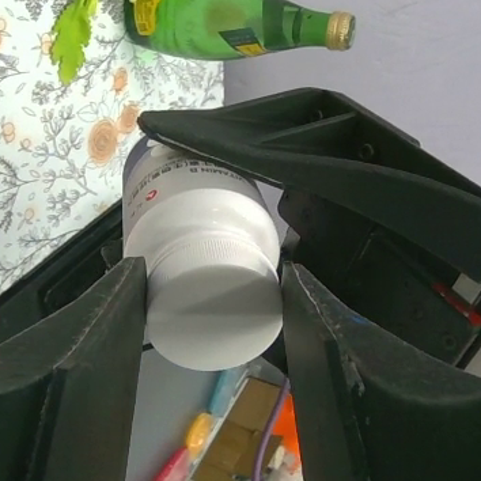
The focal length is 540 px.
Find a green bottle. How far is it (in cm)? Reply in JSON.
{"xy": [185, 14], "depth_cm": 41.8}
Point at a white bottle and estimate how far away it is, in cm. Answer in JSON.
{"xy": [197, 220], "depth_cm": 15.5}
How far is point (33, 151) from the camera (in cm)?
39.1
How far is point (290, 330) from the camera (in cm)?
13.3
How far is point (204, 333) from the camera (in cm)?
14.8
